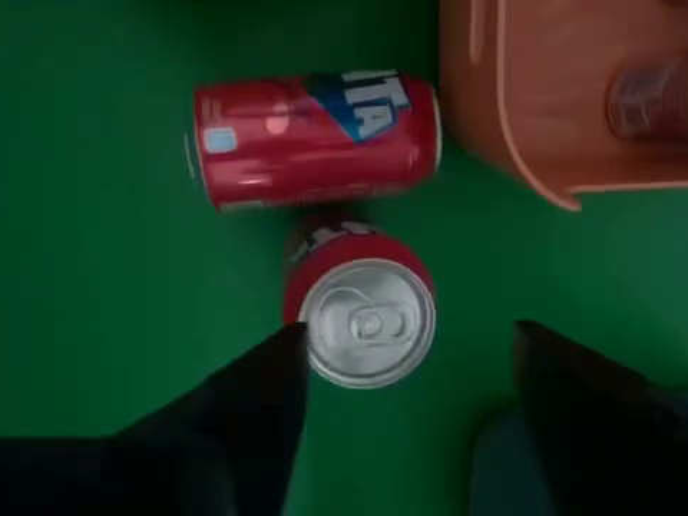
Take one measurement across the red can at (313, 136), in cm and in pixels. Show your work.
True size ≈ 6.1 cm
Edges: (308, 77), (319, 201)
Apparent size = √((319 - 308)² + (201 - 77)²) = 124 px
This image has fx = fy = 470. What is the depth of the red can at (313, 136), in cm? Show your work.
Distance = focal length × true size / apparent size = 470 × 6.1 / 124 = 23.1 cm
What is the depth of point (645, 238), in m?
0.33
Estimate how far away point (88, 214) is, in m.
0.27
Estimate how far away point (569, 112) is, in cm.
29.9
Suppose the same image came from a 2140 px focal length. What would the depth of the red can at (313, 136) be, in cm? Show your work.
Distance = focal length × true size / apparent size = 2140 × 6.1 / 124 = 105.3 cm
